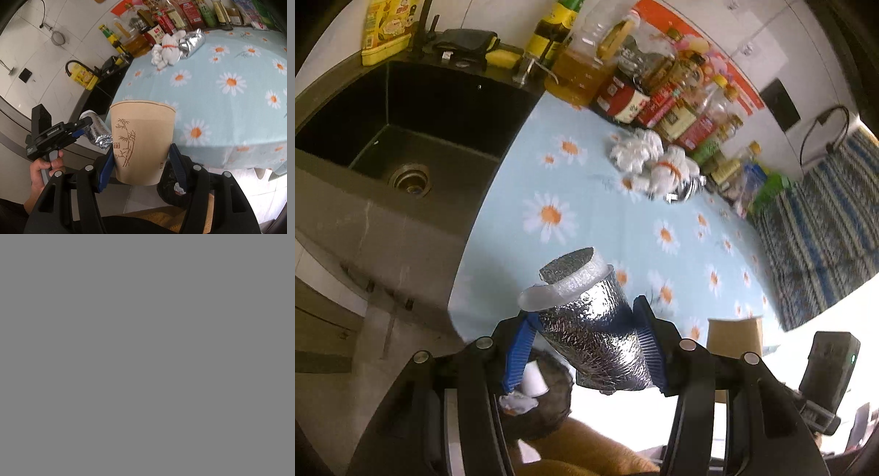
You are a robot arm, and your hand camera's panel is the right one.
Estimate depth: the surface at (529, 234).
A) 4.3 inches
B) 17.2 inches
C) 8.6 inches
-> C)
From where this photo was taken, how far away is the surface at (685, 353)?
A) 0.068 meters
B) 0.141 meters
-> A)
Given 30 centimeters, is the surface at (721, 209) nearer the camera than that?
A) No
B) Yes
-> A)
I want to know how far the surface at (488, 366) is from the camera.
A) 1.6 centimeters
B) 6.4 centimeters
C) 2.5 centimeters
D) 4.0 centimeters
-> B)
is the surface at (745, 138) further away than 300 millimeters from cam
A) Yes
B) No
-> A)
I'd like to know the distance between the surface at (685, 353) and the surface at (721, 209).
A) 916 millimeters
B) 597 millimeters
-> B)
